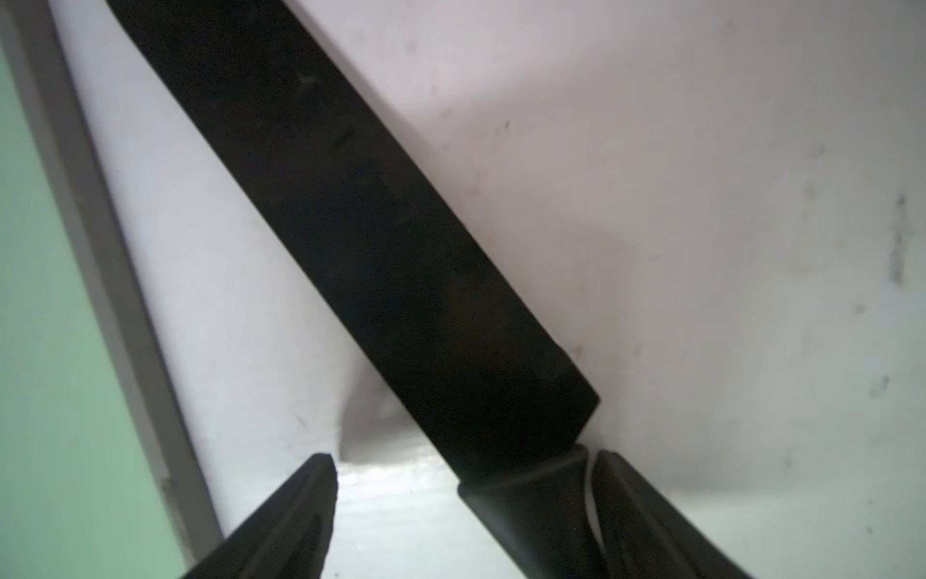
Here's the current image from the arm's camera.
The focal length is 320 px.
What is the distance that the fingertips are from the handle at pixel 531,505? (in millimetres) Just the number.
21
